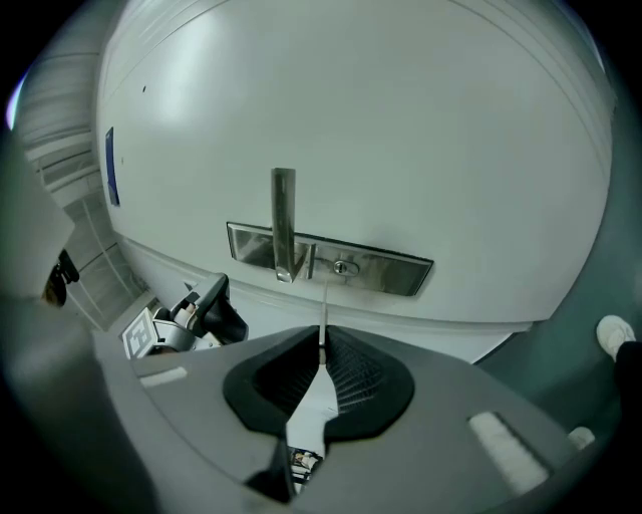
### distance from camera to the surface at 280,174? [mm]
around 127 mm

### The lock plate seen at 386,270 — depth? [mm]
around 209 mm

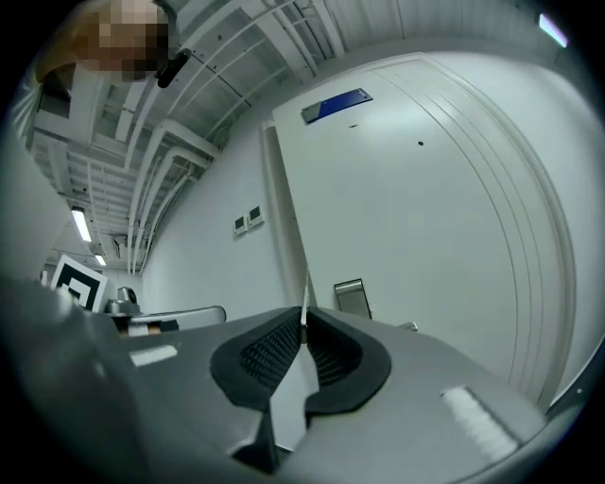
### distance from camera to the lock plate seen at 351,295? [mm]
around 322 mm

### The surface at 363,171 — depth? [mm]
around 364 mm

